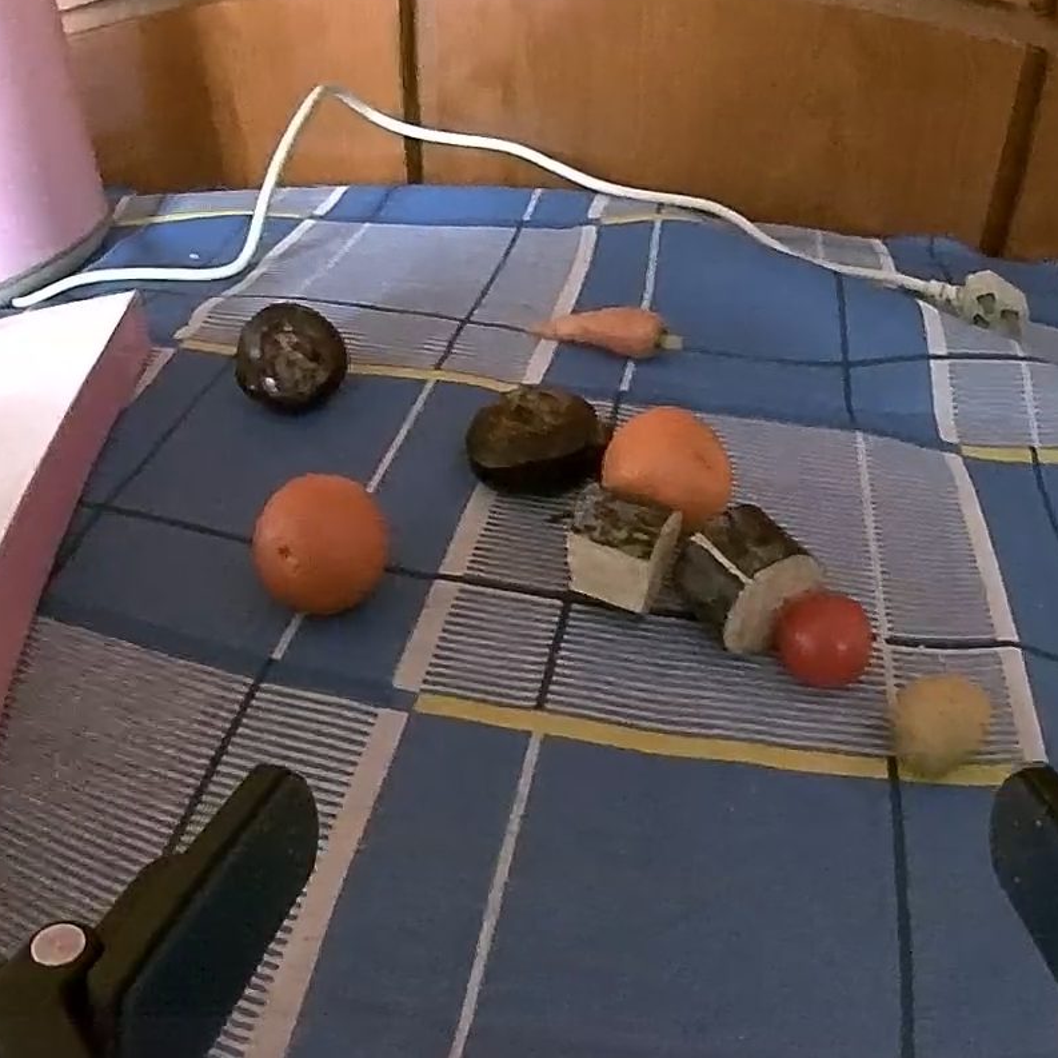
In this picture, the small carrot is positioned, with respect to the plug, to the left.
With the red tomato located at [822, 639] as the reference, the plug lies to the right in the picture.
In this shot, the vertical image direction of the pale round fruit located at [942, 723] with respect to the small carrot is down.
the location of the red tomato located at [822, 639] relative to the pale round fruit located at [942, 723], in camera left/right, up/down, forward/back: 2.8 cm left, 2.0 cm up and 1.8 cm forward
